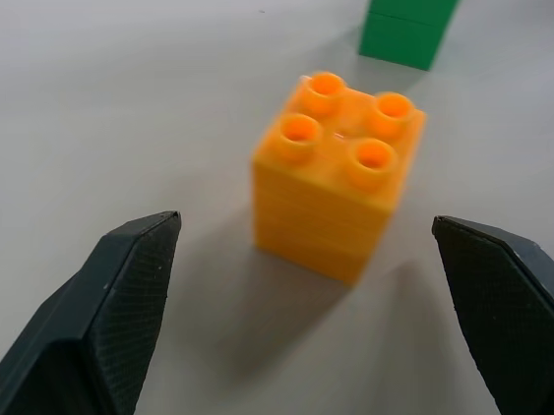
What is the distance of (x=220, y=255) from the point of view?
0.353 ft

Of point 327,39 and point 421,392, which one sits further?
point 327,39

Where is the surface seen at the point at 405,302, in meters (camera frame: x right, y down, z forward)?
(0.033, 0.024, 0.099)

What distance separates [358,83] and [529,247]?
0.10 meters

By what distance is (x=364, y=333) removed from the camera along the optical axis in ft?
0.31

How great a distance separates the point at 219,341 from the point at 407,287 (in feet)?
0.16

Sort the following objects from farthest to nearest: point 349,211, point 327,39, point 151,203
point 327,39 > point 151,203 > point 349,211

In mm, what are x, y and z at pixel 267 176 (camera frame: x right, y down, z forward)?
(-2, -7, 87)

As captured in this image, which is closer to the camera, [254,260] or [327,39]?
[254,260]

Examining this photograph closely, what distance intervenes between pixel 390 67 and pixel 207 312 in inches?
4.72

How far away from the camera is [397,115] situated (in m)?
0.09

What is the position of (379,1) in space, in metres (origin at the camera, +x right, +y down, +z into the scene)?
(0.039, -0.078, 0.144)

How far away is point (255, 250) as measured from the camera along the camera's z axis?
110 millimetres

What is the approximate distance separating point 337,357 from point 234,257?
0.122ft

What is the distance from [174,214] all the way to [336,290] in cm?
4.7

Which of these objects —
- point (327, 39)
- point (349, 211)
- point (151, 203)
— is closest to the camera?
point (349, 211)

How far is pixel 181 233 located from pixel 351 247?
1.91 inches

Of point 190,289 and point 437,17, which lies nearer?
point 190,289

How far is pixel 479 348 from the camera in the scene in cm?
7.8

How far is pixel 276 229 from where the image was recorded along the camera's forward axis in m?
0.10

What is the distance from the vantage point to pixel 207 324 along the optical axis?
3.81 inches

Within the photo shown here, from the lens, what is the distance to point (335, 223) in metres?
0.09

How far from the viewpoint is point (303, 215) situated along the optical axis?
91 mm
